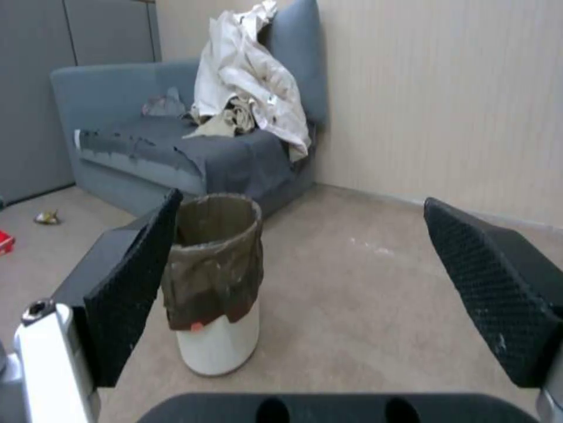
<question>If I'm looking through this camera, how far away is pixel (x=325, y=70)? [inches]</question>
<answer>54.8 in</answer>
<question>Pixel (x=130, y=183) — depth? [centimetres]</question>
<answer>133.1 cm</answer>
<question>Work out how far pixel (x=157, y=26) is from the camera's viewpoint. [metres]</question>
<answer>2.087 m</answer>
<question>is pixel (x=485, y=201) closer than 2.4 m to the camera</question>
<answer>yes</answer>
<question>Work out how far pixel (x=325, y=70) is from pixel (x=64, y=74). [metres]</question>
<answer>1.469 m</answer>
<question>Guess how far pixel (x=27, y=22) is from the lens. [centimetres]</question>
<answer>155.6 cm</answer>
